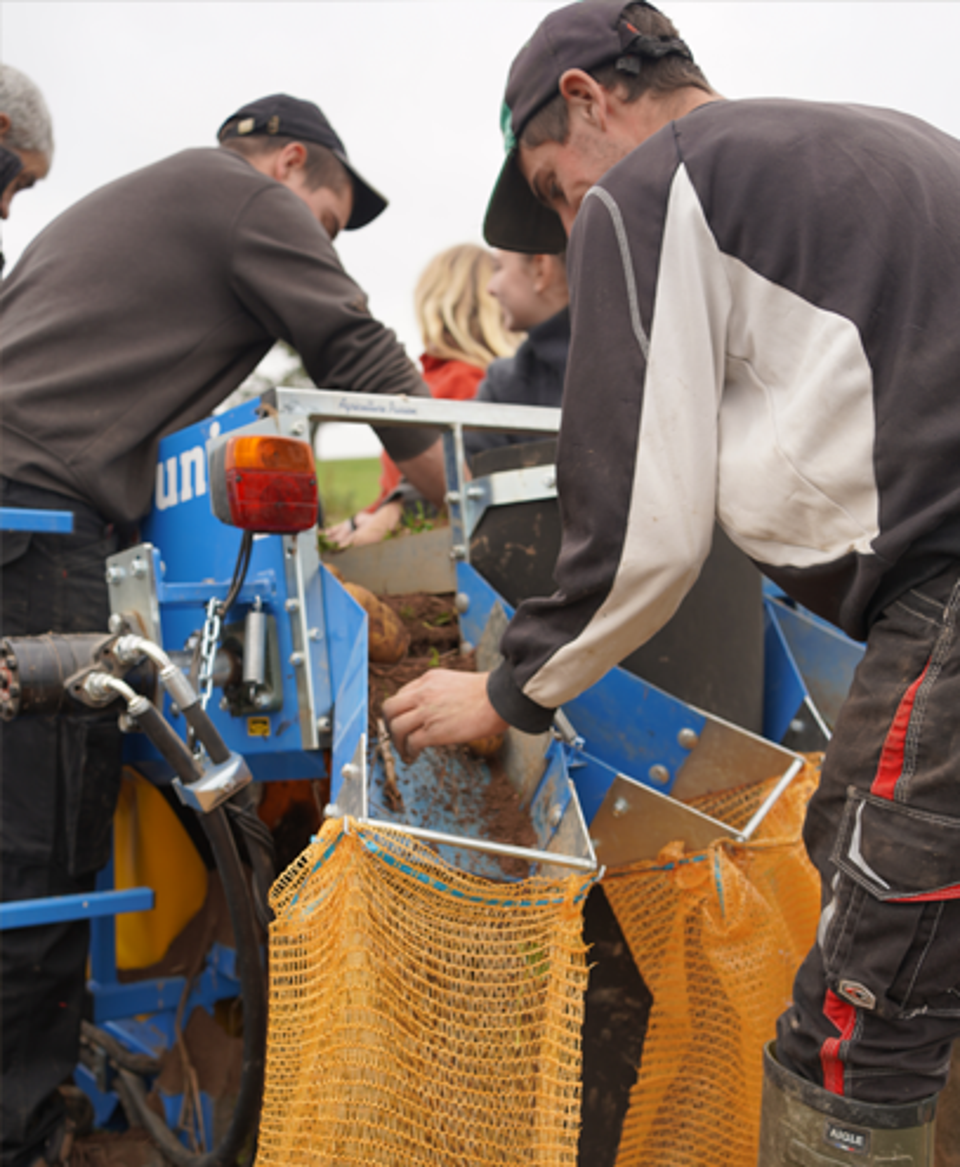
Tip to tip, the metal clamp measures about 0.3ft.
Comparing the potato at (380, 628) and the white sleeve patch on jacket at (661, 451), the one that measures more along its longest axis is the white sleeve patch on jacket.
Comparing the white sleeve patch on jacket at (661, 451) and the potato at (380, 628), the smaller distance from the camera belongs to the white sleeve patch on jacket.
